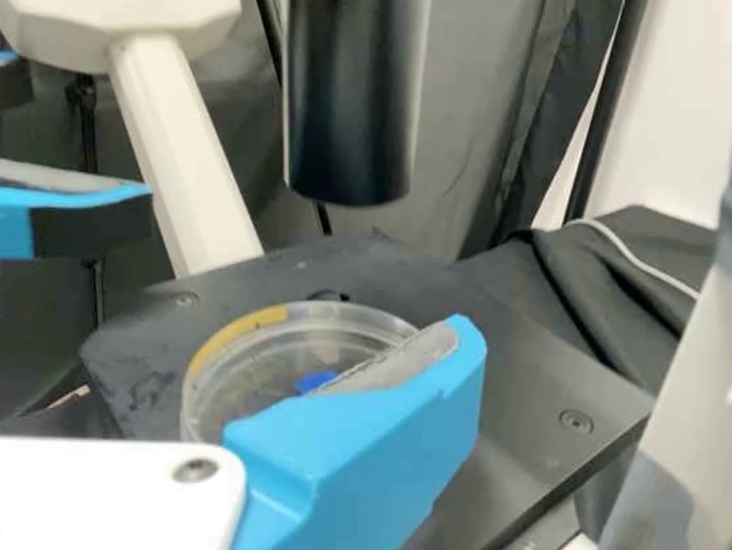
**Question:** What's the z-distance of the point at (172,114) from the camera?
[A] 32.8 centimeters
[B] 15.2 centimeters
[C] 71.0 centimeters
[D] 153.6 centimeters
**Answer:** [A]

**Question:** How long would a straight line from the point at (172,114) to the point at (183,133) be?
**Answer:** 1.2 centimeters

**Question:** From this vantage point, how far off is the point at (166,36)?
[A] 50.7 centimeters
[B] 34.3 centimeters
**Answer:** [B]

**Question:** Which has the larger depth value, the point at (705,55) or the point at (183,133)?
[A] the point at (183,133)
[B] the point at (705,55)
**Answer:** [B]

